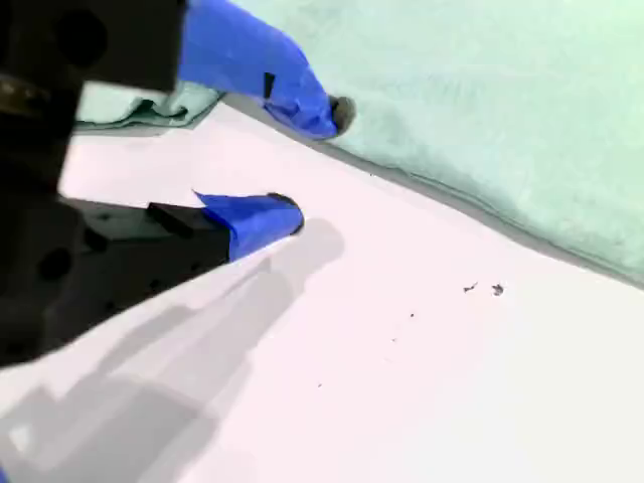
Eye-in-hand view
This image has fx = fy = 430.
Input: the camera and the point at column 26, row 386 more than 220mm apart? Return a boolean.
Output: false
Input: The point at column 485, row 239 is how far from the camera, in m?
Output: 0.138m from the camera.
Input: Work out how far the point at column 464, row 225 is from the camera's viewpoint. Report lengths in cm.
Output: It's roughly 14.3cm from the lens.
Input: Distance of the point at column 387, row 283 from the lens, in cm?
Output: That's 13.7cm.
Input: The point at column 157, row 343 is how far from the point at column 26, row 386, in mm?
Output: Best guess: 44mm.
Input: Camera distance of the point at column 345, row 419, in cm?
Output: Somewhere near 11.4cm.
